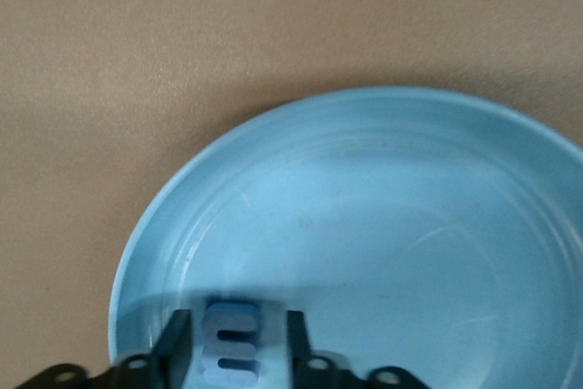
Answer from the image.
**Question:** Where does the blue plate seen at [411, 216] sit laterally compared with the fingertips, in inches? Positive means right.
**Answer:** 2.7

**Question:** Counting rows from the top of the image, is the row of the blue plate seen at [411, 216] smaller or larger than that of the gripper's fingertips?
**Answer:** smaller

